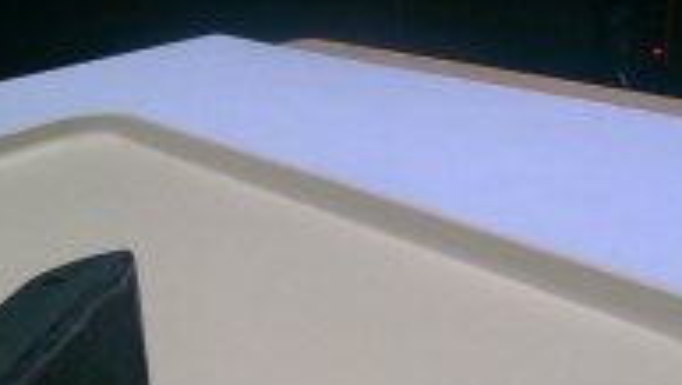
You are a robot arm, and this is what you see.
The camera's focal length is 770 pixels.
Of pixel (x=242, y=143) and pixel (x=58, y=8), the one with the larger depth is pixel (x=58, y=8).
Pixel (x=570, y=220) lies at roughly 30.6 centimetres from the camera.
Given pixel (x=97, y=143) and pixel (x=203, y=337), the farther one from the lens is pixel (x=97, y=143).
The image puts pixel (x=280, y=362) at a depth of 22.9 centimetres.
